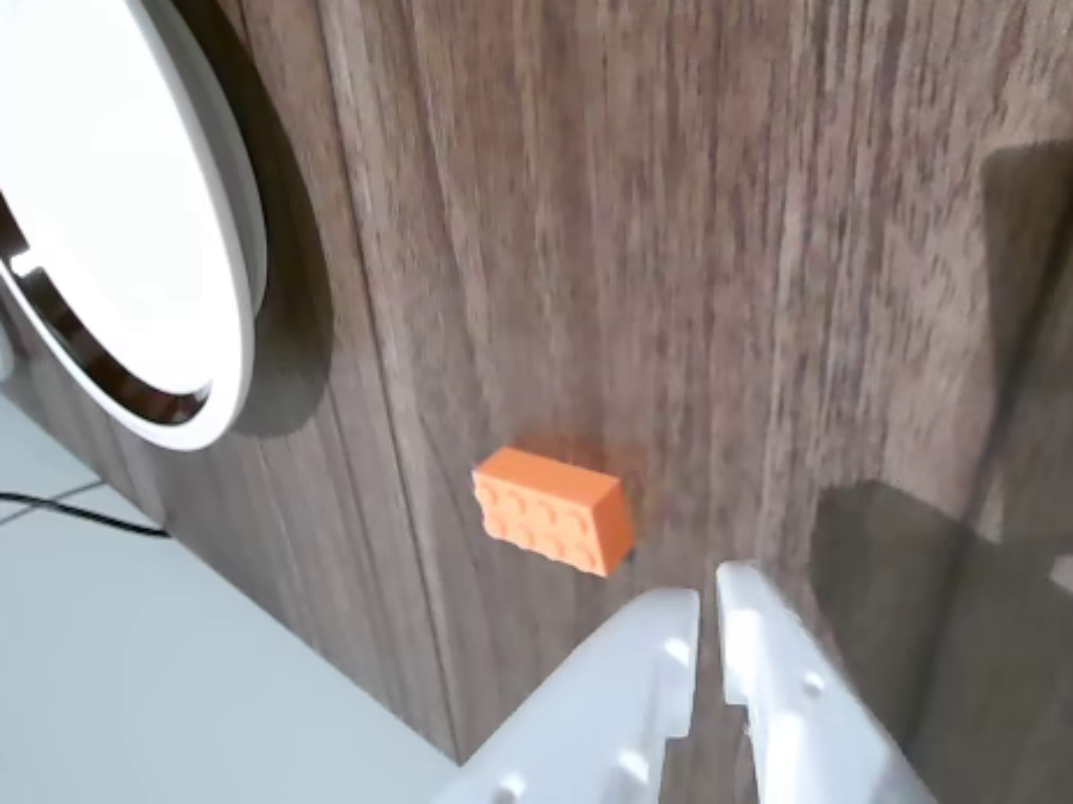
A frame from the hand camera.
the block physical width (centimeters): 2.0
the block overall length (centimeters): 3.7
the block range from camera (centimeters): 16.9
